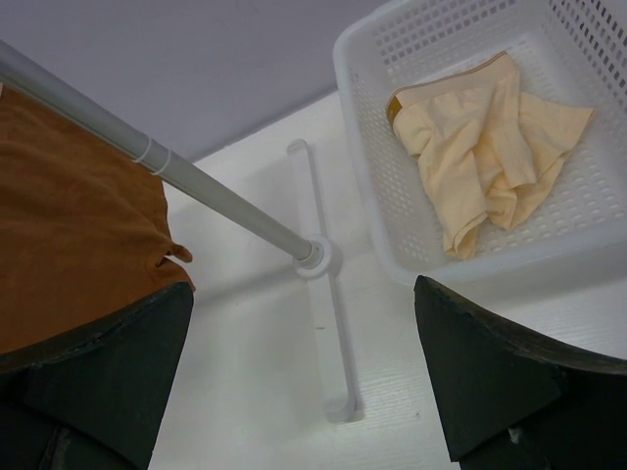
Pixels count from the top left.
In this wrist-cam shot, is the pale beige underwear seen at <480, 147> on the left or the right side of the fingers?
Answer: right
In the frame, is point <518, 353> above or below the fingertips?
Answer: below
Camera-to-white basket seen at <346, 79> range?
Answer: 0.441 m
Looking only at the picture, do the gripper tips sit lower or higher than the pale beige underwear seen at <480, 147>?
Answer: lower
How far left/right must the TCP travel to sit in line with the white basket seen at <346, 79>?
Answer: right 0.042 m
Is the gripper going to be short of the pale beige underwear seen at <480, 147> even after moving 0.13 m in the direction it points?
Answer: yes
